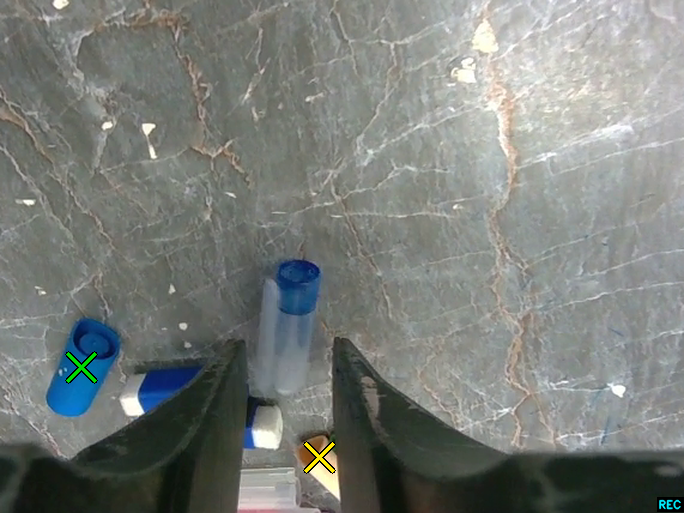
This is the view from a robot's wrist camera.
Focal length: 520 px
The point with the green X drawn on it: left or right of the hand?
Left

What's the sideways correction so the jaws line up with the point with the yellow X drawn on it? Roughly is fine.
0.01 meters to the right

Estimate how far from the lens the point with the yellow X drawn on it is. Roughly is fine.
0.17 meters

